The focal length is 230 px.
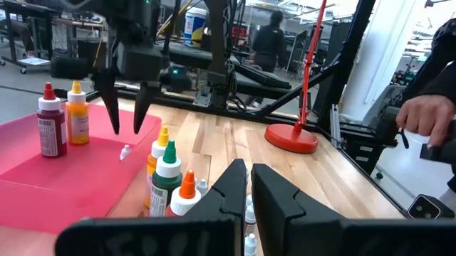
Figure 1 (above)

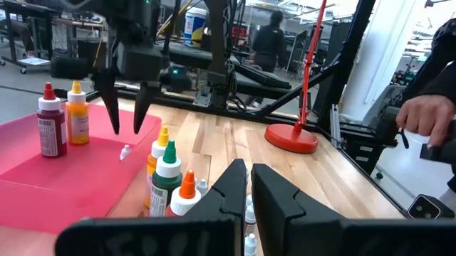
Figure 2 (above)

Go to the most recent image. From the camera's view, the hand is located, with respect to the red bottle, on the right.
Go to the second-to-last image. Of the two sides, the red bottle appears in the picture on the left.
